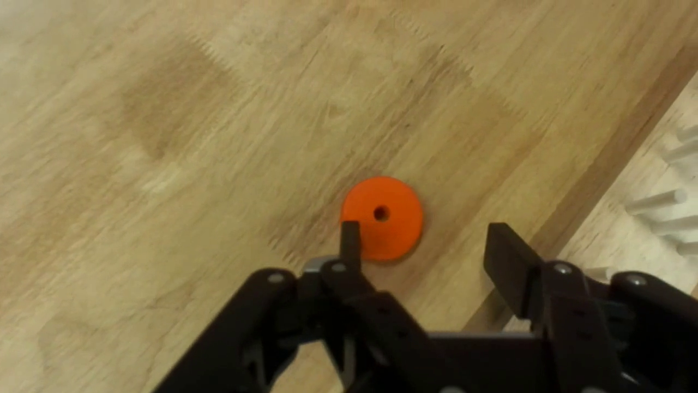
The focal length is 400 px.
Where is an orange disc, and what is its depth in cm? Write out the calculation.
Position in the image: (381, 205)
Edges: (364, 181), (404, 255)
Span in pixels = sqrt((404 - 364)**2 + (255 - 181)**2) = 84 px
Physical span ~ 3.8 cm
Depth = focal length * physical span / span in pixels = 400 * 3.8 / 84 = 18.1 cm
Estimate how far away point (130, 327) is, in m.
0.171
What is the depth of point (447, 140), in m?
0.198
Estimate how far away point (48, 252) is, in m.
0.176
